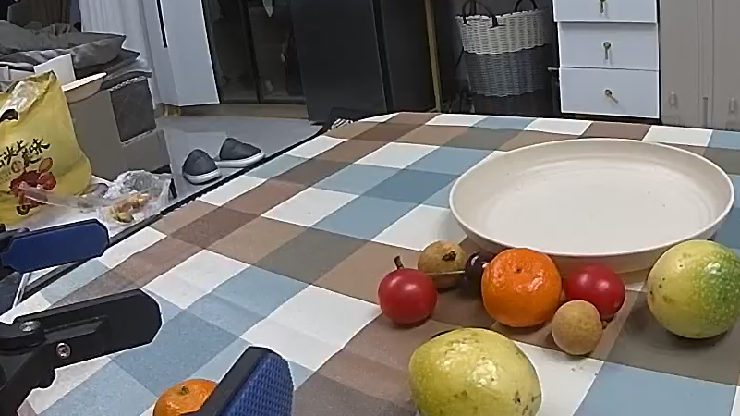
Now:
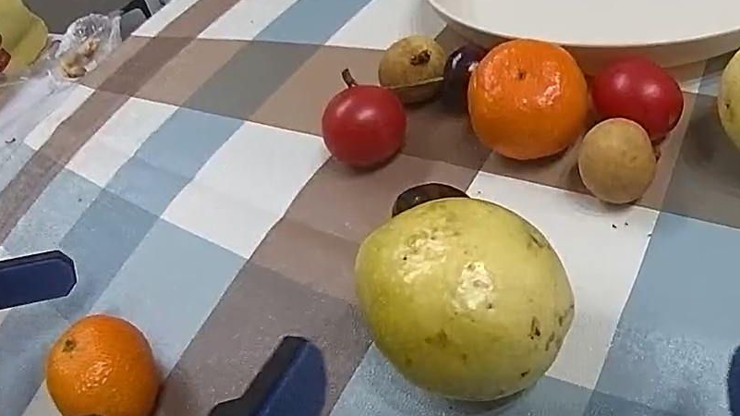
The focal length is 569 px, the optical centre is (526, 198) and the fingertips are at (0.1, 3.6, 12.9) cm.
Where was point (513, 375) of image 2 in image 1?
out of view
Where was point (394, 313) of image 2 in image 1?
[435, 382]
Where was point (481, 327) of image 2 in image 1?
[487, 390]
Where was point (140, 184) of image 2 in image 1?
[219, 313]
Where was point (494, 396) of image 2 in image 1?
out of view
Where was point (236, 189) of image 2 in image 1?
[304, 328]
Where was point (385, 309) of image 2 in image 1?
[431, 380]
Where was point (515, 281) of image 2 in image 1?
[508, 369]
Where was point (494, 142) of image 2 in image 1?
[497, 314]
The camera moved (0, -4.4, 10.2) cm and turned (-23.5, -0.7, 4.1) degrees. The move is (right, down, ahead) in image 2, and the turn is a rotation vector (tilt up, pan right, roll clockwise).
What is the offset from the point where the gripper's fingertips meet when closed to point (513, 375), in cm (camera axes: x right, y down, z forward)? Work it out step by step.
Same point in image 1: out of view, so can't triangulate
Estimated depth ≈ 13.3 cm
Right of the camera ≈ -0.3 cm
Down from the camera ≈ 4.3 cm
From the fingertips = (right, down, depth) − fingertips = (-0.3, 4.3, 13.3) − (0.1, 3.6, 12.9) = (-0.4, 0.7, 0.4) cm
Would closing now pinch that exact spot? yes
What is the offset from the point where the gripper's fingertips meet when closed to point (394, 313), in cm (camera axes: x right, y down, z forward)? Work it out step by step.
Same point in image 1: (435, 382)
Lens distortion: small
With the camera's turn undone = (435, 382) rotated by (23.5, 0.7, -4.1) degrees = (451, 148)
Shift in y = 148 − 313 = -165 px
Pixels from centre = 148 − 198 = -50 px
Depth = (focal length × move down − pixels from centre × move ahead) / shift = (569 × (-4.4) − (-50) × 10.2) / (-165) = (-2503.6 − (-510)) / (-165) = -1993.6 / (-165) = 12.1 cm
Right of the camera = (x − centre x) × depth / focal length = (394 − 526) × 12.1 / 569 = -2.8 cm
Down from the camera = (y − centre y) × depth / focal length = (313 − 198) × 12.1 / 569 = 2.4 cm
From the fingertips = (right, down, depth) − fingertips = (-2.8, 2.4, 12.1) − (0.1, 3.6, 12.9) = (-2.9, -1.2, -0.8) cm
Would closing now pinch that exact spot? maybe
